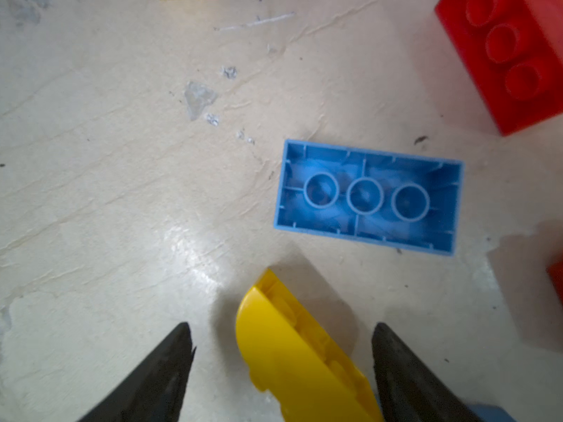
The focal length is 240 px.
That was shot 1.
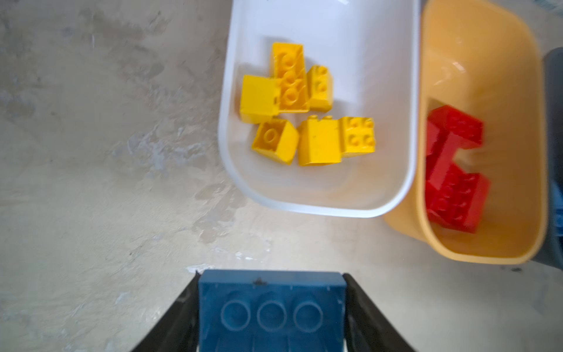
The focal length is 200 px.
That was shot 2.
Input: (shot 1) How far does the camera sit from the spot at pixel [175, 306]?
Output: 115 mm
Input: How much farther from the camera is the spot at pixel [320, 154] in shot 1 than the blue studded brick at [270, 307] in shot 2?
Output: 20 mm
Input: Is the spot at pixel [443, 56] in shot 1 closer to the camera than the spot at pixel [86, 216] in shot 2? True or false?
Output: True
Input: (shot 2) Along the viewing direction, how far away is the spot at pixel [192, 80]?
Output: 191 mm
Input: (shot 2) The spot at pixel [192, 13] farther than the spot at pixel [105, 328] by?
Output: 33 mm
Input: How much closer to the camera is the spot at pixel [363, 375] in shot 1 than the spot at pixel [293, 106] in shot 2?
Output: 91 mm
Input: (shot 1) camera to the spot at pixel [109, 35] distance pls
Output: 123 mm
